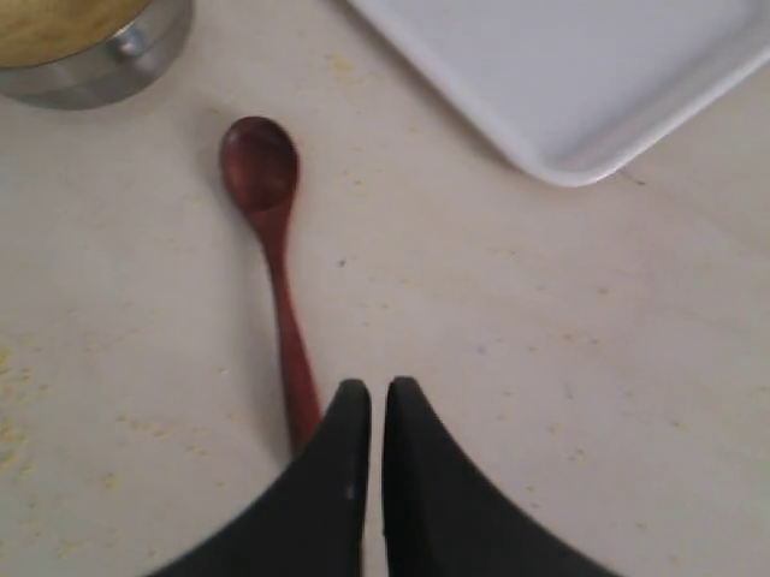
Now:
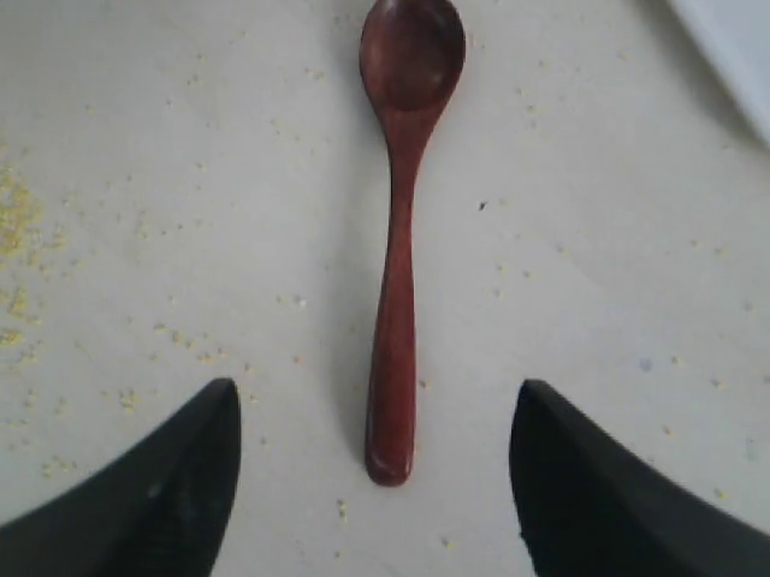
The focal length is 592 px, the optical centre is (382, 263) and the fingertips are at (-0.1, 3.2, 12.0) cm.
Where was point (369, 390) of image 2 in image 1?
[286, 421]
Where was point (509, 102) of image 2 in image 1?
[341, 183]
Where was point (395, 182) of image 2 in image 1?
[271, 262]
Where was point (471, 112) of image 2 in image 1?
[315, 197]
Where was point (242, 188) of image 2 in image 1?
[158, 296]
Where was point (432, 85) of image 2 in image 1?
[279, 188]
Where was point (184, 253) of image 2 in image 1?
[126, 357]
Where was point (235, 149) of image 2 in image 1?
[145, 269]
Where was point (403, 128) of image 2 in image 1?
[267, 221]
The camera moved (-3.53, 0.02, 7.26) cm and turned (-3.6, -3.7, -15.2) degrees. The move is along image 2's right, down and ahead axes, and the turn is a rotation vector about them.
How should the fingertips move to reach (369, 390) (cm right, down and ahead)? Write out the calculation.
Same point in image 1: (286, 421)
Lens distortion: small
Without the rotation = (286, 421) rotated by (3.6, 3.7, 15.2) degrees = (293, 356)
Shift in x = 293 - 369 = -76 px
Pixels from centre = 293 - 382 = -89 px
Depth = (focal length · move right - pixels from centre · move ahead) / shift = (592 · (-3.53) - (-89) · 7.26) / (-76) = (-2089.76 - (-646.14)) / (-76) = -1443.62 / (-76) = 19.0 cm
Right of the camera = (x - centre x) · depth / focal length = (369 - 382) · 19.0 / 592 = -0.4 cm
Down from the camera = (y - centre y) · depth / focal length = (390 - 263) · 19.0 / 592 = 4.1 cm
From the fingertips = (right, down, depth) - fingertips = (-0.4, 4.1, 19.0) - (-0.1, 3.2, 12.0) = (-0.3, 0.9, 7.0) cm
Would the fingertips close on that exact spot? no
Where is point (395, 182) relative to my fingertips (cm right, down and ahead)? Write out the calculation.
Same point in image 1: (271, 262)
Lens distortion: small
Without the rotation = (271, 262) rotated by (3.6, 3.7, 15.2) degrees = (318, 201)
Shift in x = 318 - 395 = -77 px
Pixels from centre = 318 - 382 = -64 px
Depth = (focal length · move right - pixels from centre · move ahead) / shift = (592 · (-3.53) - (-64) · 7.26) / (-77) = (-2089.76 - (-464.64)) / (-77) = -1625.12 / (-77) = 21.1 cm
Right of the camera = (x - centre x) · depth / focal length = (395 - 382) · 21.1 / 592 = 0.5 cm
Down from the camera = (y - centre y) · depth / focal length = (182 - 263) · 21.1 / 592 = -2.9 cm
From the fingertips = (right, down, depth) - fingertips = (0.5, -2.9, 21.1) - (-0.1, 3.2, 12.0) = (0.6, -6.1, 9.1) cm
Would the fingertips close on that exact spot? no
